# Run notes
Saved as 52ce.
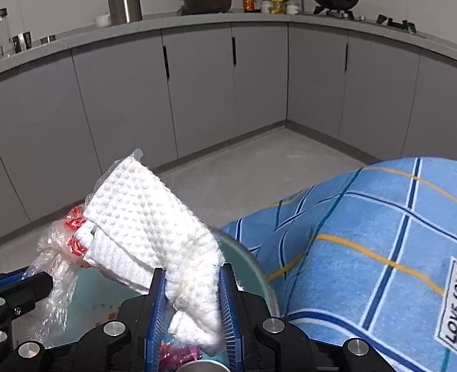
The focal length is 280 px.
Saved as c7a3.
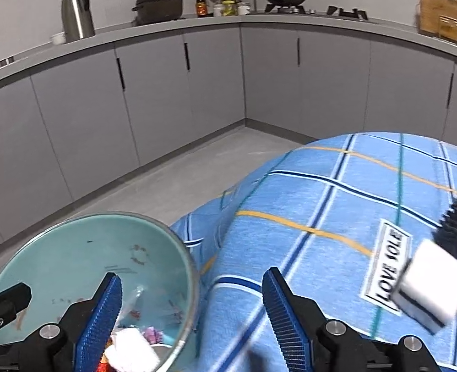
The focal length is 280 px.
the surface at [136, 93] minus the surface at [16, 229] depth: 24.9 centimetres
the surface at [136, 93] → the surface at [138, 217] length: 111.8 centimetres
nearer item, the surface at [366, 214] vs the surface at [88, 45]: the surface at [366, 214]
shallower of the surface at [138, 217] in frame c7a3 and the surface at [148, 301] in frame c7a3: the surface at [138, 217] in frame c7a3
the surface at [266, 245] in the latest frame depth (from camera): 22.4 centimetres
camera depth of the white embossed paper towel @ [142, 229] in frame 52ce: 12.6 centimetres
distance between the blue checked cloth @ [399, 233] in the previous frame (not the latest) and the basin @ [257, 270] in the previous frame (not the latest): 14.2 centimetres
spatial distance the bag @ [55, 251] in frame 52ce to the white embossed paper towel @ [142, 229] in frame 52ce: 8.1 centimetres
